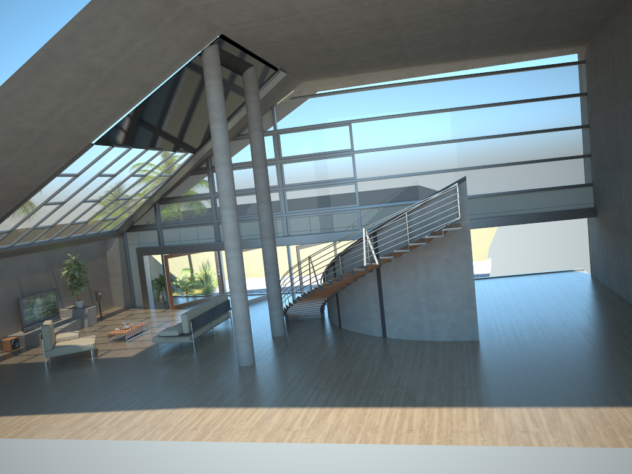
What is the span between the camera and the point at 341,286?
13.4 meters

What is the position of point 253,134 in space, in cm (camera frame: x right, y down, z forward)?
(-159, -260, 1386)

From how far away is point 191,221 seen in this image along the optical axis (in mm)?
19191

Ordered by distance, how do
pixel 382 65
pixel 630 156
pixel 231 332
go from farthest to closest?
pixel 382 65 > pixel 231 332 > pixel 630 156

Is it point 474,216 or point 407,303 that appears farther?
point 474,216

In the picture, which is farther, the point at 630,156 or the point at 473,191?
the point at 473,191

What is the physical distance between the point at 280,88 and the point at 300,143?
1921mm

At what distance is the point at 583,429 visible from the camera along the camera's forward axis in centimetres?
758

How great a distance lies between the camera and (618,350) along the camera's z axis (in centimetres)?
1057

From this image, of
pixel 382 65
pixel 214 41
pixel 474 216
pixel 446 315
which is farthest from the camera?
pixel 474 216

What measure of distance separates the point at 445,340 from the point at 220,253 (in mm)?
9231

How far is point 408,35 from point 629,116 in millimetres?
5547

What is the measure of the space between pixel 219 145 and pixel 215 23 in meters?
2.44

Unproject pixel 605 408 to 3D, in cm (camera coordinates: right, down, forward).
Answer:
(429, 255, 813)

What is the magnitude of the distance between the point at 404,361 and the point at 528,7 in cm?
804

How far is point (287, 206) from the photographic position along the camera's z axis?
18025 millimetres

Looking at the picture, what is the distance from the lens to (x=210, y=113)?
11.6 meters

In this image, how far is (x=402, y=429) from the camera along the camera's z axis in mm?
8133

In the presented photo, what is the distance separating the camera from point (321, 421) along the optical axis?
8719 millimetres

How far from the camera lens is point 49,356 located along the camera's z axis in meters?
13.7

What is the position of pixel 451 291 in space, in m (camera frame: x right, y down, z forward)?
(3.00, 1.20, 12.12)

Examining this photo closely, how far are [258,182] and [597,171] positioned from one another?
10033 millimetres

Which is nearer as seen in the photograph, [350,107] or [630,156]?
[630,156]
